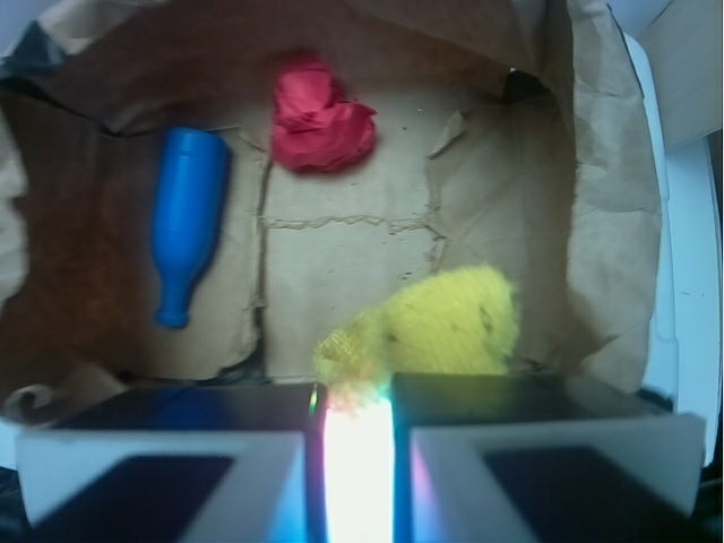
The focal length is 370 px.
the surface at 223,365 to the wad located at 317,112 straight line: 15 cm.
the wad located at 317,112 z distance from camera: 18 cm.
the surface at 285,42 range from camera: 19 cm.
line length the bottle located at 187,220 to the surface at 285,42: 11 cm.
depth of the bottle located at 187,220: 21 cm.
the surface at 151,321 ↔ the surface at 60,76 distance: 14 cm.
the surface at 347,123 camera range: 18 cm.
